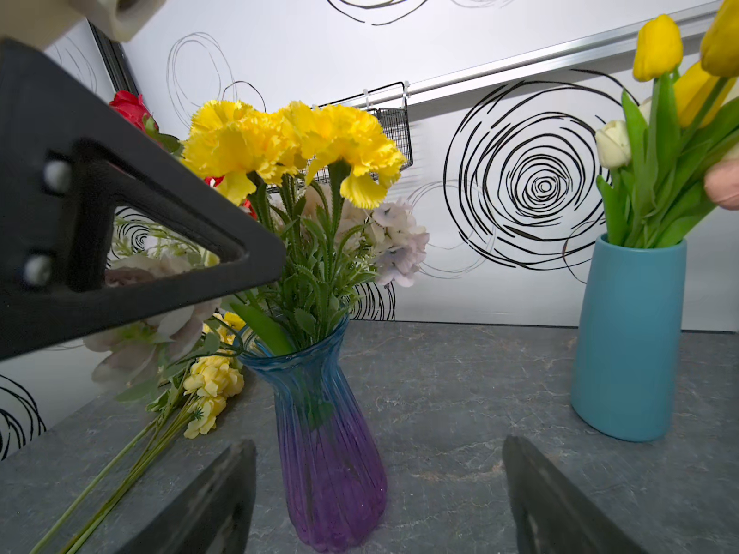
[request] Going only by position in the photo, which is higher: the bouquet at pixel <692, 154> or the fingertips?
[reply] In the photo, the bouquet at pixel <692, 154> appears higher than the fingertips.
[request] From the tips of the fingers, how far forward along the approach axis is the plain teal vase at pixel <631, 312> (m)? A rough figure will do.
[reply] It's 0.20 m.
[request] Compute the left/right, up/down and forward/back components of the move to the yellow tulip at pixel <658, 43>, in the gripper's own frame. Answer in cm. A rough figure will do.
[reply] In the end effector's own frame, reaching the yellow tulip at pixel <658, 43> takes a move of 23 cm to the right, 13 cm up and 25 cm forward.
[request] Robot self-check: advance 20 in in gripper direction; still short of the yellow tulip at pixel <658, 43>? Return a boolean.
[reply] False
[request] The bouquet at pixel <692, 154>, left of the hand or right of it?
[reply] Right!
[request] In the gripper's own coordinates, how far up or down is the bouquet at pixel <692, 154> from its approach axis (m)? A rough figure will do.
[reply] The TCP, moving up or down in the tool frame to center on the bouquet at pixel <692, 154>, needs to go 0.06 m up.
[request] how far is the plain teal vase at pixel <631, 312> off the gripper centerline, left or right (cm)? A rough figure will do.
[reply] Maybe 25 cm to the right.
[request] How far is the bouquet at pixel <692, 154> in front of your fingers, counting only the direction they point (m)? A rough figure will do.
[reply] Around 0.18 m forward.
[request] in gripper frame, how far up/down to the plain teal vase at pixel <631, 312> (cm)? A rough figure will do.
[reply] The gripper's vertical error to the plain teal vase at pixel <631, 312>, expressed in its own frame, is 8 cm down.
